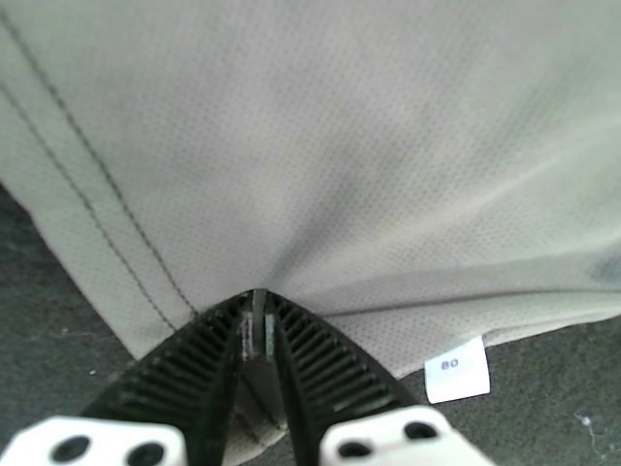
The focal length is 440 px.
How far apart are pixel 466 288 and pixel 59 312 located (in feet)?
0.423

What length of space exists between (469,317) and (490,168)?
0.048m

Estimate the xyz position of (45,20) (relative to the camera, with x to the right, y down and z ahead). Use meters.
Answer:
(-0.062, -0.050, 0.108)

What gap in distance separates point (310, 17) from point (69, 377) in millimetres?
141

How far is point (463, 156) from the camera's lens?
0.118 meters

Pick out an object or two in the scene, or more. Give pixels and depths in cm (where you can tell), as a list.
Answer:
- small white label (456, 369)
- grey shirt (340, 146): 11.5 cm

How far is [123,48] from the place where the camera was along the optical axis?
0.110m

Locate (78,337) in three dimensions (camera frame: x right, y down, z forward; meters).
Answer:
(-0.074, 0.037, 0.147)

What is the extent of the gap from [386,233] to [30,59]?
104 mm

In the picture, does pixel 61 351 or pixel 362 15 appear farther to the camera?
pixel 61 351

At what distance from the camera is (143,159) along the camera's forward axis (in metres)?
0.126

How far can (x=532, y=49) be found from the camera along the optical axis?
0.114m

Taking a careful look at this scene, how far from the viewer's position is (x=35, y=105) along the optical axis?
0.386 ft

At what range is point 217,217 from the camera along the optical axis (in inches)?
5.14

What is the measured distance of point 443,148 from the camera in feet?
0.386

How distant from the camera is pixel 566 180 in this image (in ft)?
0.415
